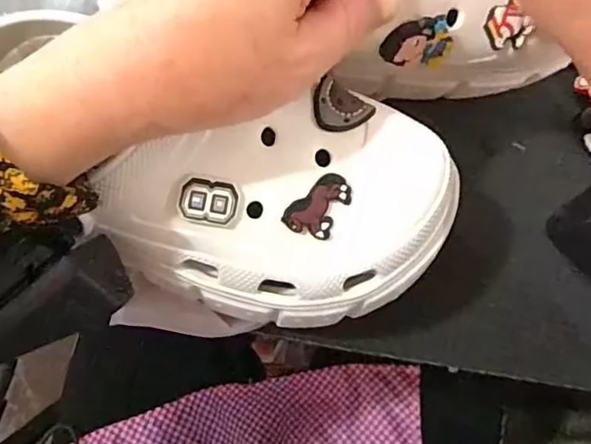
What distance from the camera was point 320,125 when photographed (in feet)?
0.76

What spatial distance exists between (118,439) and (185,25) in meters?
0.43

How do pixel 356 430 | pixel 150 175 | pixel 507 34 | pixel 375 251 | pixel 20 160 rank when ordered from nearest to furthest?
pixel 20 160, pixel 150 175, pixel 375 251, pixel 507 34, pixel 356 430

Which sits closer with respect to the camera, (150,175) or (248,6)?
(248,6)

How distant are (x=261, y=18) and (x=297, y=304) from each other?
0.402 feet

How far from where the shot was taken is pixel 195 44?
0.542 feet

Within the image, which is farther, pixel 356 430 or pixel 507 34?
pixel 356 430

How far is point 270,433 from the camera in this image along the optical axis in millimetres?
527

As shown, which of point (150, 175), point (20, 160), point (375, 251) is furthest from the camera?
point (375, 251)

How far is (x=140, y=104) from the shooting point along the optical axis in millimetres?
169

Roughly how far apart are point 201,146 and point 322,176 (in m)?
0.05

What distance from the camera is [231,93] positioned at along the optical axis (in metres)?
0.18

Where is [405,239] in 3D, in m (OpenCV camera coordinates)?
(0.044, 0.007, 0.233)

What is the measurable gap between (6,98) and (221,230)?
0.10 metres

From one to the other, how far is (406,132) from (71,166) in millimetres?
136

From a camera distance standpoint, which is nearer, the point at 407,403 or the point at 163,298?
the point at 163,298

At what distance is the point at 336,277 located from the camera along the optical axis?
235mm

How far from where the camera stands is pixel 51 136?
164 mm

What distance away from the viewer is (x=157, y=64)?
0.542 ft

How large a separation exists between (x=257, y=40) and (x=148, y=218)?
9.0 cm

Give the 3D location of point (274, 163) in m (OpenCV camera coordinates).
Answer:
(-0.010, -0.024, 0.227)

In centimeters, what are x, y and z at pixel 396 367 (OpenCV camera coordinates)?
(9.8, 14.5, 55.7)

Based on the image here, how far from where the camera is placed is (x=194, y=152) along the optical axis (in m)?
0.21
